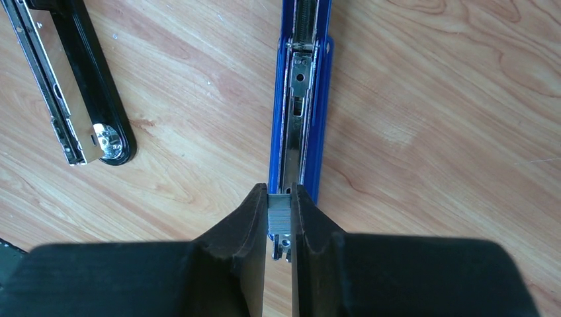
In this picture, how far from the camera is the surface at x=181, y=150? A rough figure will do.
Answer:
21 centimeters
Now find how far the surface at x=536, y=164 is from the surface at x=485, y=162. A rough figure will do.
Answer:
3 centimeters
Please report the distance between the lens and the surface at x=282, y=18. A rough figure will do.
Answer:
14 centimeters
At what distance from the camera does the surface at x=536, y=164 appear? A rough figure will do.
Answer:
17 centimeters
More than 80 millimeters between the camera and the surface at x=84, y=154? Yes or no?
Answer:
Yes
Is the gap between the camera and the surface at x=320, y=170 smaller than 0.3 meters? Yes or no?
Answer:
Yes
